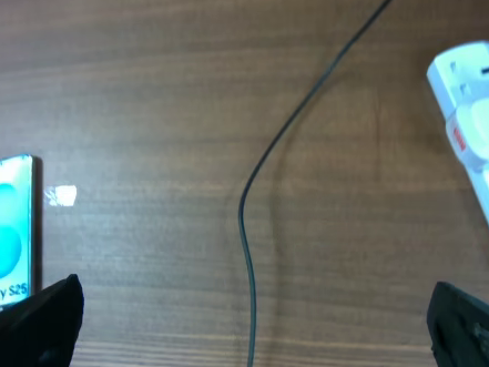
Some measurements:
Is the phone less than 74 centimeters from where the fingers end? Answer yes or no. -> Yes
